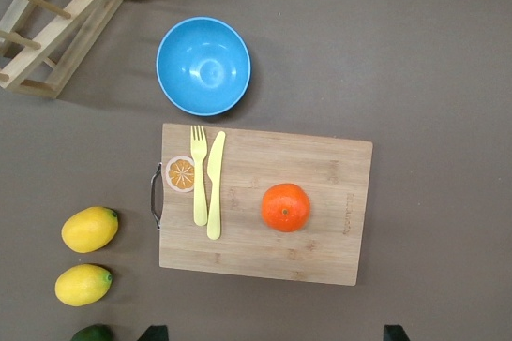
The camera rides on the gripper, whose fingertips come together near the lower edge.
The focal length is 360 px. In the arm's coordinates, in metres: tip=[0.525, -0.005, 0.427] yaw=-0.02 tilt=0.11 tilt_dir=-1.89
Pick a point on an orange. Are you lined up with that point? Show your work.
Orange: at (285, 201)
Going straight down, the gripper lands at: (302, 183)
Offset right in the image ≈ -0.023 m
Offset up in the image ≈ -0.016 m
Image right, in the arm's axes = (cos(yaw), sin(yaw)) = (cos(-0.02), sin(-0.02)) = (1.000, -0.020)
Image up, in the arm's axes = (-sin(yaw), cos(yaw)) = (0.020, 1.000)
Move = offset right × image right + offset up × image up = -0.023 × (1.000, -0.020) + (-0.016) × (0.020, 1.000) = (-0.023, -0.016) m
New position = tip + move = (0.525, -0.005) + (-0.023, -0.016) = (0.502, -0.021) m
Length of the move = √((-0.023)² + (-0.016)²) = 0.028 m
Lined up (within 0.02 m)? 0.028 ≥ 0.02, so no
